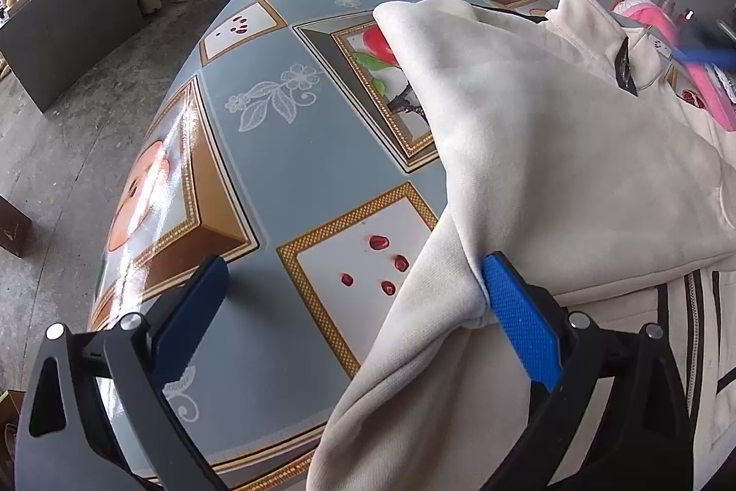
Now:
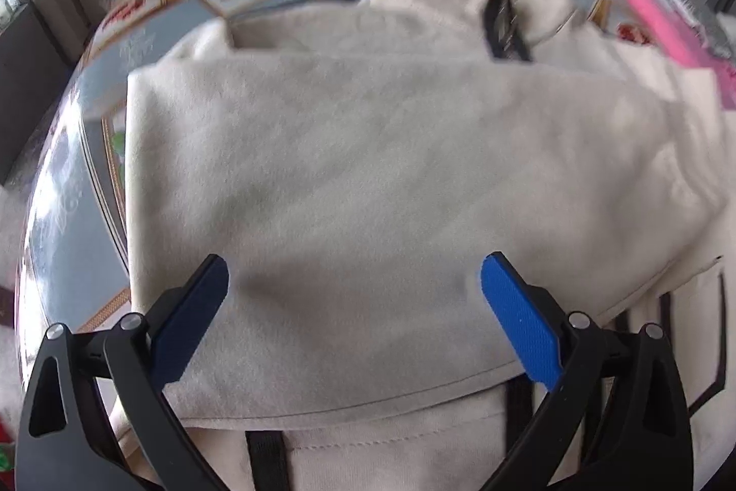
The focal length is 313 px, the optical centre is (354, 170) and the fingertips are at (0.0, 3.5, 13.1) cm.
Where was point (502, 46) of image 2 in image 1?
[624, 84]
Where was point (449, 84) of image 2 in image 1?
[611, 100]
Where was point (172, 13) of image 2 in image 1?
out of view
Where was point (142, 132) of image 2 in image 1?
[433, 52]
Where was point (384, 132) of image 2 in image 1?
[587, 118]
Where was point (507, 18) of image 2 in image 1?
[626, 65]
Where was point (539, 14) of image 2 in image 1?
[640, 68]
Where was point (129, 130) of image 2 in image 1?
[415, 47]
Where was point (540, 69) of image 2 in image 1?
[650, 107]
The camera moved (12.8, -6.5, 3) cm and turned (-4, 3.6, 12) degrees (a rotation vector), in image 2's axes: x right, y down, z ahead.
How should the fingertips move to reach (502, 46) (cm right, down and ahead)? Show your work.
Same point in image 1: (624, 84)
Lens distortion: too large to triangulate
Depth by eye ≈ 19.5 cm
Right of the camera ≈ 10.6 cm
Down from the camera ≈ -9.0 cm
Offset = (right, down, depth) − fingertips = (10.6, -9.0, 19.5) − (0.0, 3.5, 13.1) = (10.6, -12.5, 6.4) cm
Is that point where the fingertips would close? no
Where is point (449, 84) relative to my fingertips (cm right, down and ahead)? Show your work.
Same point in image 1: (611, 100)
Lens distortion: too large to triangulate
Depth by eye ≈ 15.7 cm
Right of the camera ≈ 5.1 cm
Down from the camera ≈ -4.6 cm
Offset = (right, down, depth) − fingertips = (5.1, -4.6, 15.7) − (0.0, 3.5, 13.1) = (5.1, -8.1, 2.6) cm
Is that point where the fingertips would close? no
